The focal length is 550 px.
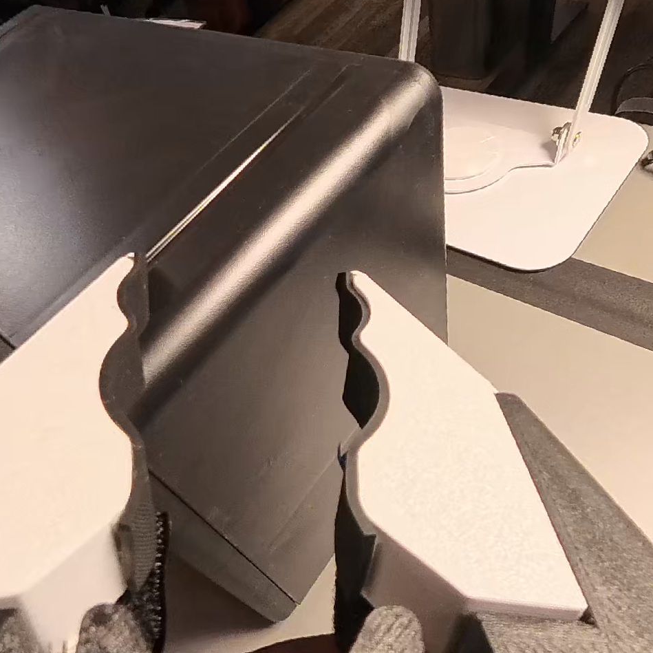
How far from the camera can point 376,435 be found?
0.09 meters

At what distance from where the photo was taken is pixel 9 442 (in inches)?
2.98

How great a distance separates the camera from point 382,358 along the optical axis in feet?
0.34

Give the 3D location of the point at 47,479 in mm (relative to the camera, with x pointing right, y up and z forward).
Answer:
(-39, -21, 71)

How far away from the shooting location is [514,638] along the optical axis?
0.06 m

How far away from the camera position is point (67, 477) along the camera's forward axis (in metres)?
0.07

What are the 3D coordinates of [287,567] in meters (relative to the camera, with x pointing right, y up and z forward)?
(-0.019, -0.106, 0.243)

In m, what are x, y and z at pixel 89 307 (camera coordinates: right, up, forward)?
(-0.048, 0.004, 0.106)

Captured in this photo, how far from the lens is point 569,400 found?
0.34m

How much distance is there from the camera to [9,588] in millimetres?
58

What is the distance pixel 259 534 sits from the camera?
8.06 inches

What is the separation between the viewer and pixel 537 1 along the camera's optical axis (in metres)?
1.90
